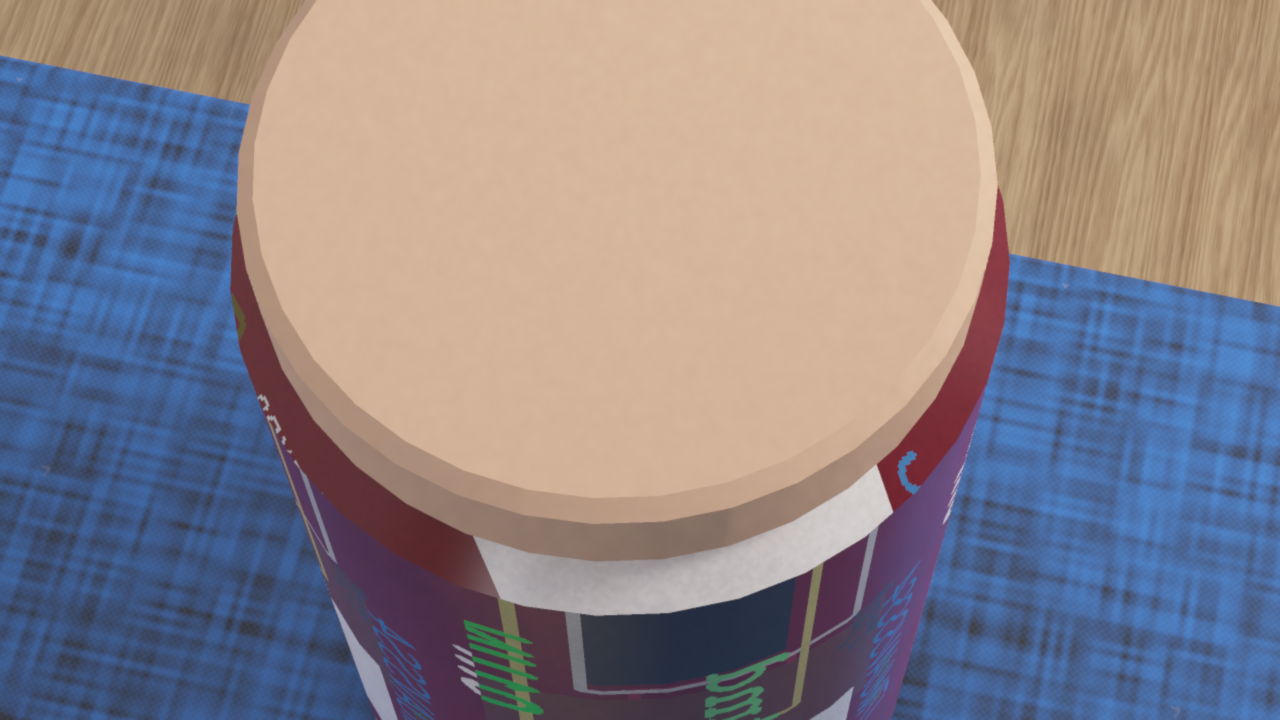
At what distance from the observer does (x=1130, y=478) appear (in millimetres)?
415

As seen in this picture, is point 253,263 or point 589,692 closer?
point 253,263

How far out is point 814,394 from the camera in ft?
0.838

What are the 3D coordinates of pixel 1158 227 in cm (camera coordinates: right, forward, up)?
(27.6, 133.7, 7.1)

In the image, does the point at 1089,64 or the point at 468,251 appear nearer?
the point at 468,251

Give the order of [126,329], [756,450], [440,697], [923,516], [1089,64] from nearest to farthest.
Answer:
[756,450]
[923,516]
[440,697]
[126,329]
[1089,64]

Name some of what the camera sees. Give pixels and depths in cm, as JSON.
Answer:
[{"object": "jar", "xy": [622, 343], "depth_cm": 25.8}]

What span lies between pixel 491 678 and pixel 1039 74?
1123mm

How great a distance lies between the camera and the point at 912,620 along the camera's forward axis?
1.111ft

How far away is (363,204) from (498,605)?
0.149 ft

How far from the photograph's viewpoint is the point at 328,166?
10.52 inches

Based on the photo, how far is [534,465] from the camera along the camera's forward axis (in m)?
0.253

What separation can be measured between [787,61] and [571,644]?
6.8 centimetres

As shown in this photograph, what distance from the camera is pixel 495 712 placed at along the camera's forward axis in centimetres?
31.0

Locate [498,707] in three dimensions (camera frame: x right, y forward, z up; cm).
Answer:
(-1.7, 30.7, -4.3)

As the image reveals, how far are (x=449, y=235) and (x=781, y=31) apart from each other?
4.3 cm

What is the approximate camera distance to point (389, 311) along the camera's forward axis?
0.853 ft

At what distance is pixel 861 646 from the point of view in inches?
12.33
